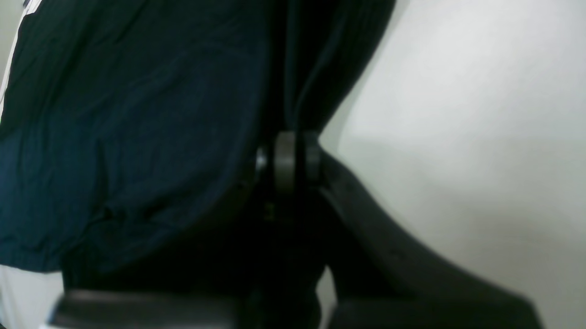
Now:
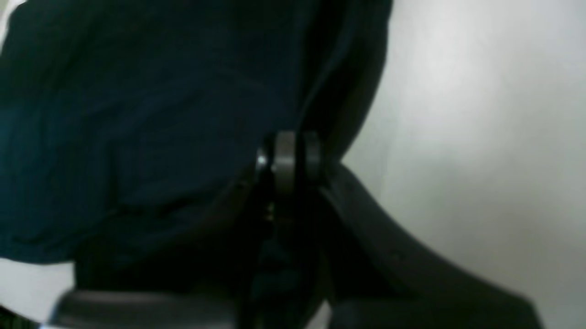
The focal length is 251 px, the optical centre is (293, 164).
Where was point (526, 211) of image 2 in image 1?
out of view
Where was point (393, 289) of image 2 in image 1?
on the gripper
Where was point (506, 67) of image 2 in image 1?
out of view
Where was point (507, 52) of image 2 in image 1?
out of view
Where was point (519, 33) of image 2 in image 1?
out of view
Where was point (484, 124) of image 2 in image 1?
out of view
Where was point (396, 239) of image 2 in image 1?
on the gripper
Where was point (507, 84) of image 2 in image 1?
out of view
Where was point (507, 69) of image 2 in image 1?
out of view
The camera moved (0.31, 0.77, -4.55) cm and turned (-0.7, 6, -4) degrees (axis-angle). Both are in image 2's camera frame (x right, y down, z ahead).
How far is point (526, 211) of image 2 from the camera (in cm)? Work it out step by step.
Match in image 1: out of view, so can't triangulate
Depth ≈ 12.3 cm
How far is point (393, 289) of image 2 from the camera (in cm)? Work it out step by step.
Match in image 1: it moves with the camera, so can't triangulate
Depth ≈ 4.9 cm
